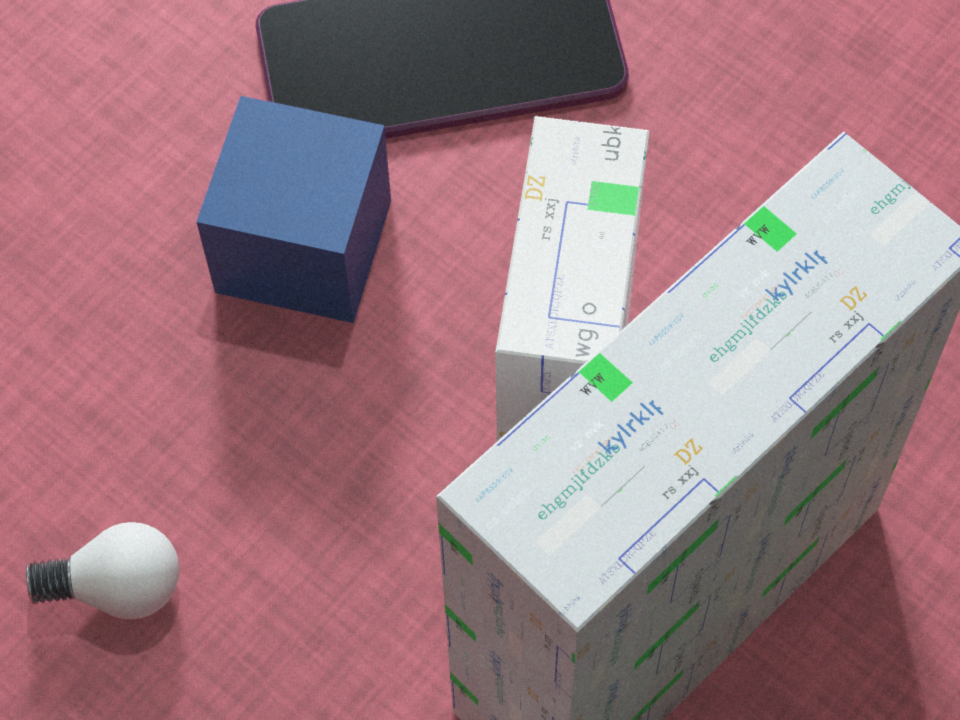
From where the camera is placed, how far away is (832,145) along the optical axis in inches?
27.02

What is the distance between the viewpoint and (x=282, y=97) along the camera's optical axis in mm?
942

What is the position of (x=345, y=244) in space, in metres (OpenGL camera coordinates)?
(-0.052, 0.045, -0.851)

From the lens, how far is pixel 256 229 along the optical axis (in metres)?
0.854

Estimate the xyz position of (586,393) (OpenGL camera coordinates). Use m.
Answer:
(0.032, -0.010, -0.650)

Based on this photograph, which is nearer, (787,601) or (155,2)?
(787,601)

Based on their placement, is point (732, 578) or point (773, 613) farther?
point (773, 613)

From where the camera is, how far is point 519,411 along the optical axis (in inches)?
29.23

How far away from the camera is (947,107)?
94.5cm

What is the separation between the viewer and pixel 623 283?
71.3 centimetres

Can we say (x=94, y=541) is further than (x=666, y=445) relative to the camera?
Yes

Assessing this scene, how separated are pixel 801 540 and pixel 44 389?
12.45 inches

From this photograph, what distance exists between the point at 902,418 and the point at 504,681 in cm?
16.9

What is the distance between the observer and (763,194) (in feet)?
3.043

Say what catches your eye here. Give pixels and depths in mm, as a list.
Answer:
- block (296, 208): 858 mm
- box (700, 455): 641 mm

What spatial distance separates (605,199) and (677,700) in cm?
20.7

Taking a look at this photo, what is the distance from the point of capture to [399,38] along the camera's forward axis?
95.4 centimetres

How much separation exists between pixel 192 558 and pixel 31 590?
65mm
